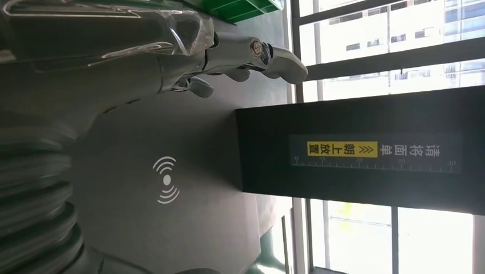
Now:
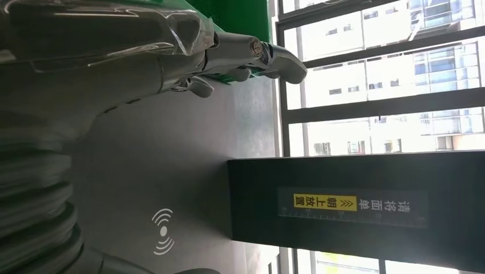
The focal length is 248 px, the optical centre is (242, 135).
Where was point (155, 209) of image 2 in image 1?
[157, 157]
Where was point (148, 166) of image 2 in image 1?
[144, 109]
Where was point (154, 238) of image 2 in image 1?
[157, 188]
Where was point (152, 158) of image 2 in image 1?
[149, 101]
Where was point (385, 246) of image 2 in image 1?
[411, 193]
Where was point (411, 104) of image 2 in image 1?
[437, 56]
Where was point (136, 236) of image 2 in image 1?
[136, 183]
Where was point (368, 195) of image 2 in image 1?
[390, 140]
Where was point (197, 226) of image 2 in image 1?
[204, 176]
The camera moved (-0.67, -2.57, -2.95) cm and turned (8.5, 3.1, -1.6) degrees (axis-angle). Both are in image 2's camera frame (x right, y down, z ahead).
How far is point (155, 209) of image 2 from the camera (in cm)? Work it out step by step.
Same point in image 1: (157, 157)
Lens distortion: small
Without the rotation = (157, 157) rotated by (-8.5, -3.1, 1.6) degrees = (138, 193)
Shift in x = 138 - 155 = -17 px
Pixels from centre = 138 - 242 = -104 px
Depth = (focal length * move right - pixels from centre * move ahead) / shift = (248 * (-0.67) - (-104) * (-2.95)) / (-17) = (-166.16 - 306.8) / (-17) = -472.96 / (-17) = 27.8 cm
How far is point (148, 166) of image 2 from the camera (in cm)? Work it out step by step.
Same point in image 1: (144, 109)
Lens distortion: small
Without the rotation = (144, 109) rotated by (-8.5, -3.1, 1.6) degrees = (129, 143)
Shift in y = 143 - 166 = -23 px
Pixels from centre = 143 - 135 = 8 px
Depth = (focal length * move down - pixels from centre * move ahead) / shift = (248 * (-2.57) - 8 * (-2.95)) / (-23) = (-637.36 - (-23.6)) / (-23) = -613.76 / (-23) = 26.7 cm
